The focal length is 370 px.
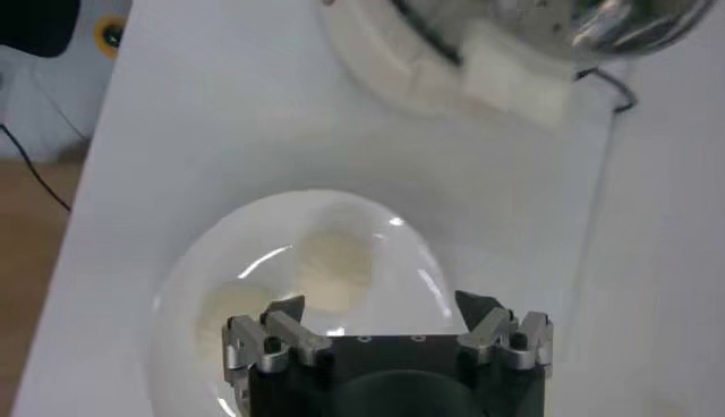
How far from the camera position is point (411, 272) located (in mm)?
413

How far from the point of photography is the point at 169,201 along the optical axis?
1.140ft

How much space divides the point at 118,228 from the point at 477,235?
0.38 m

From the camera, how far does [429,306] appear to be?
0.42 m

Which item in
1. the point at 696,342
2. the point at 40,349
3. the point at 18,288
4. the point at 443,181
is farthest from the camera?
the point at 18,288

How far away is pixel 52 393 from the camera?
323 mm

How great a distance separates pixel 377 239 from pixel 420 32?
0.21 metres

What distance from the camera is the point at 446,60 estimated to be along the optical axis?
10.29 inches

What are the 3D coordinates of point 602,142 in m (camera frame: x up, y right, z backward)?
(0.101, 0.327, -0.511)

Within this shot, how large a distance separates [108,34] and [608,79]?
913 millimetres

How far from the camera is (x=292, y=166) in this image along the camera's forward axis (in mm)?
383

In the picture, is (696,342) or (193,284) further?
(696,342)

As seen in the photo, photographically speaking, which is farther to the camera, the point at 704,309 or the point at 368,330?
the point at 704,309

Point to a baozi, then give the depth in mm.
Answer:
[334, 266], 395 mm

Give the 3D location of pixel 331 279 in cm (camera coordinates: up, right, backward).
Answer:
(-6.7, -3.6, -39.5)

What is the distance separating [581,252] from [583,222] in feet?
0.13

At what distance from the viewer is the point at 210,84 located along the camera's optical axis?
1.165 feet

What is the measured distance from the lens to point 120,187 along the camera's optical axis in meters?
0.33
